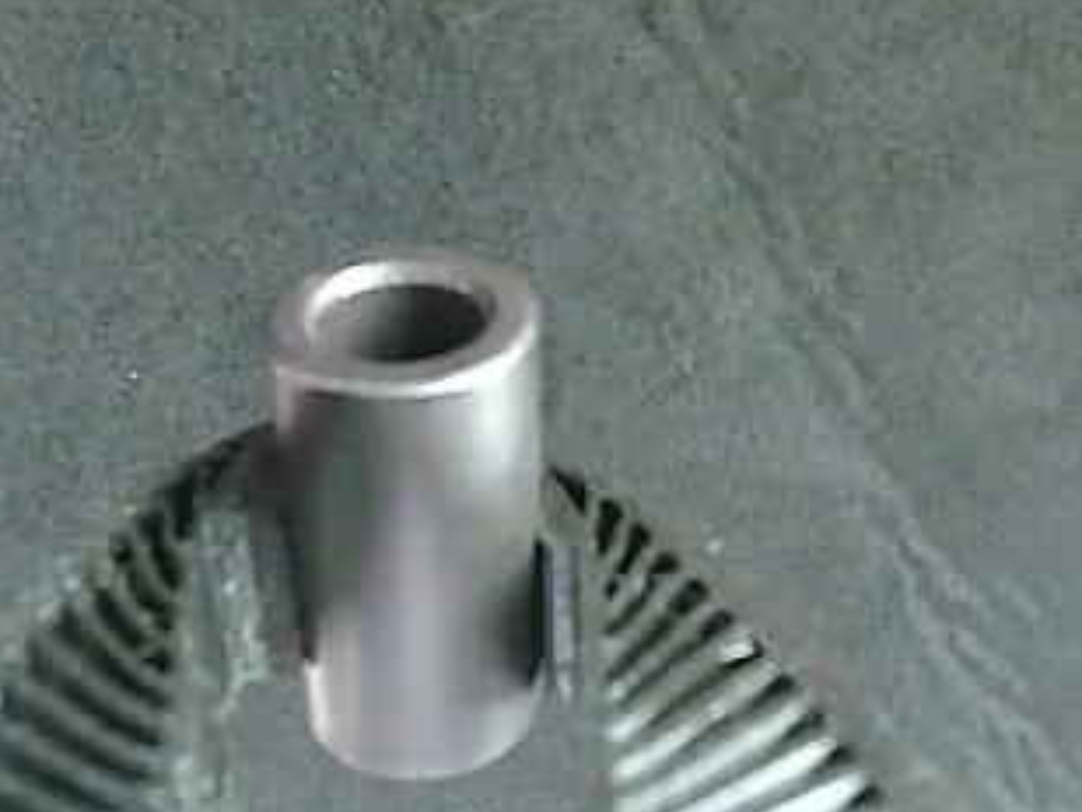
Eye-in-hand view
the upright dark grey metal sleeve at (407, 442) - width (inches) = 0.8
the upright dark grey metal sleeve at (407, 442) tip-to-tip length (inches) = 1.6
